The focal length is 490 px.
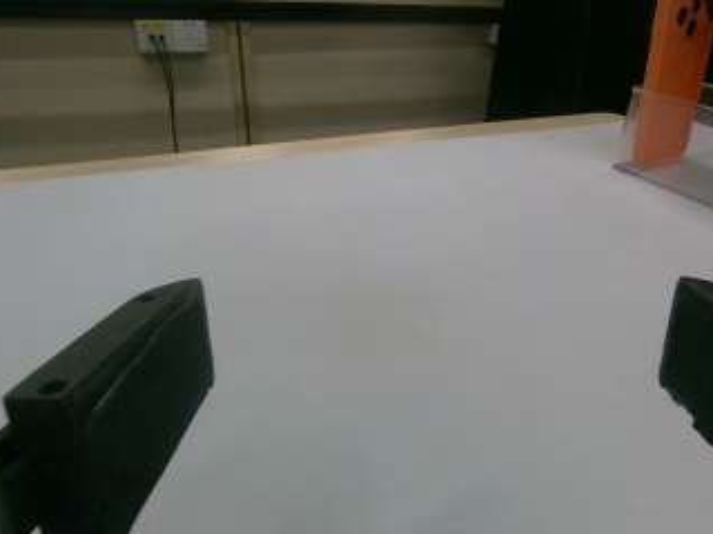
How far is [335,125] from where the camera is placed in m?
1.665

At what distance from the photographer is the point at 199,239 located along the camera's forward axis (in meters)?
0.312

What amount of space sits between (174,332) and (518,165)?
1.369 feet

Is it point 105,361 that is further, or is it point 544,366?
point 544,366

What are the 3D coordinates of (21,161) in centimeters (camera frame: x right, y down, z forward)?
(-86.5, -27.4, 129.8)

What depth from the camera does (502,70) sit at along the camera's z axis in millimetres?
1423

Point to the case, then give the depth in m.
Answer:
[678, 76], 0.416 m

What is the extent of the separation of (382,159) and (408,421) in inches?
11.73

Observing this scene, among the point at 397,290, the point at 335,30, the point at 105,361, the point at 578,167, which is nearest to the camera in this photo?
the point at 105,361

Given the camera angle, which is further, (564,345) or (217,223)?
(217,223)

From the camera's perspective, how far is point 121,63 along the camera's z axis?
128.9cm

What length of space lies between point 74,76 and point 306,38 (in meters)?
0.636

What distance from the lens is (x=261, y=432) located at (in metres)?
0.188

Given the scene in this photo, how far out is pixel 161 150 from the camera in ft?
4.726

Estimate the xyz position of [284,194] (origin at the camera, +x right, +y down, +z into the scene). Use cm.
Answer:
(-5.5, -5.5, 37.4)

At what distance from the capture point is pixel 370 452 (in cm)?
18.0

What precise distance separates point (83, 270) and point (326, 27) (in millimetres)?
1411

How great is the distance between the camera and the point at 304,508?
0.531 ft
